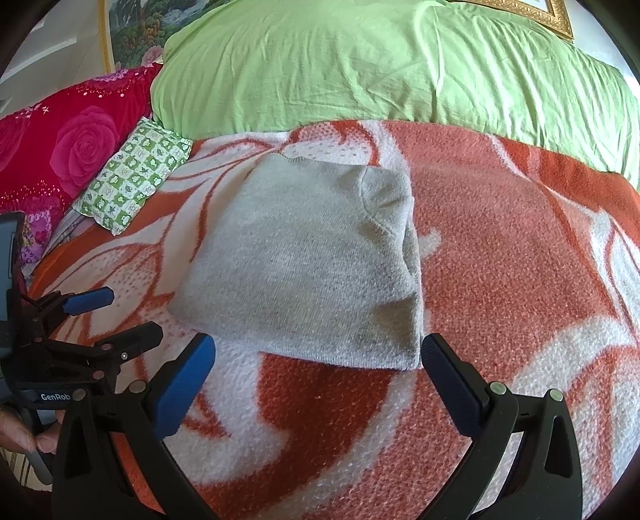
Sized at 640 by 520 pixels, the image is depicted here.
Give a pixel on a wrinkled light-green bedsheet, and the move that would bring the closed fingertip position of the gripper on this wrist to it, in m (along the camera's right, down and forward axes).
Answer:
(360, 68), offset (0.075, -0.389, 0.206)

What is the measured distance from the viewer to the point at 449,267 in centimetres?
22.8

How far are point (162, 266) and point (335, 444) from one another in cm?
32.2

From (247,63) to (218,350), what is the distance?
54.0 cm

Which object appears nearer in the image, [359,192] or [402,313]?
[402,313]

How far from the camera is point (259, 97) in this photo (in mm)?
437

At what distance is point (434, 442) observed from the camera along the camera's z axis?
0.110 meters

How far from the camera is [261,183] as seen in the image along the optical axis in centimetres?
29.3

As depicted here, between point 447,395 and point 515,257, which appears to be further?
point 515,257

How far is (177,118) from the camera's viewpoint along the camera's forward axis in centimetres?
52.4

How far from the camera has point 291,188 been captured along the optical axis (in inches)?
11.49

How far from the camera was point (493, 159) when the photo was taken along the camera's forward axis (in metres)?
0.325

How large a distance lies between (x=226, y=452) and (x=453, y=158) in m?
0.494

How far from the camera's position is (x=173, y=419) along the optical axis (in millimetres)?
58

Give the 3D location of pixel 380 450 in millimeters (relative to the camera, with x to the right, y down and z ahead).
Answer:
(38, 116, 116)

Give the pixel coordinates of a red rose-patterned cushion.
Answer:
(68, 148)

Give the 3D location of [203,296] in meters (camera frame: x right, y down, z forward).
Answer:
(-0.102, 0.029, 0.201)

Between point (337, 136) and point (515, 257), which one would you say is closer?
point (515, 257)

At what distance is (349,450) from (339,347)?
0.237ft
